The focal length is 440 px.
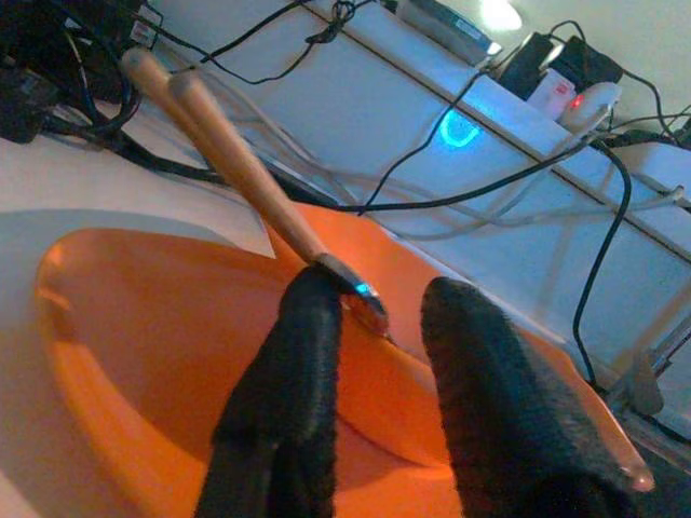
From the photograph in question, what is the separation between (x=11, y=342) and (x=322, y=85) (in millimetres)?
435

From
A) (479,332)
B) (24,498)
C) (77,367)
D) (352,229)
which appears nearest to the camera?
(479,332)

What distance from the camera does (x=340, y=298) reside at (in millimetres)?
95

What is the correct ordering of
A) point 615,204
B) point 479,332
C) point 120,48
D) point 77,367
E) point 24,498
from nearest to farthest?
point 479,332
point 24,498
point 77,367
point 120,48
point 615,204

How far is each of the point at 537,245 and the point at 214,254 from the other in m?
0.429

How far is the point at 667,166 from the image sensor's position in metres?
0.459

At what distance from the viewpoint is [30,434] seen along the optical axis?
0.368 feet

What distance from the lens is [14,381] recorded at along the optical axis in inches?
4.78

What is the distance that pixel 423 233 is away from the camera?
539mm

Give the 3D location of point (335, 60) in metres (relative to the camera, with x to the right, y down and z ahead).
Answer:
(-0.020, -0.229, 0.489)

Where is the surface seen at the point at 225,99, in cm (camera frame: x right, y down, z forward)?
(-14.8, -19.1, 50.2)

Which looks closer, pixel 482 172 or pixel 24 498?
pixel 24 498

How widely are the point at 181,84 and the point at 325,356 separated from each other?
0.048 m

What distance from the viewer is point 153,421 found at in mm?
129

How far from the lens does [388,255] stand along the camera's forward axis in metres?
0.298

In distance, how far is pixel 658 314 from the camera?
54.8 cm

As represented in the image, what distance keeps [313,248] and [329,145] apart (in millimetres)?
436

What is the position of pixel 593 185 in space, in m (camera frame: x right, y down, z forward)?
(0.275, -0.091, 0.498)

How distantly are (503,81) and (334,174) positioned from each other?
0.792ft

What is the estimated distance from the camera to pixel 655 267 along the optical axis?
0.529m

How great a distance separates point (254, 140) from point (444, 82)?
0.226m

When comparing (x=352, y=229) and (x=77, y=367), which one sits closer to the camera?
(x=77, y=367)

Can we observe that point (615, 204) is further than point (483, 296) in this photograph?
Yes
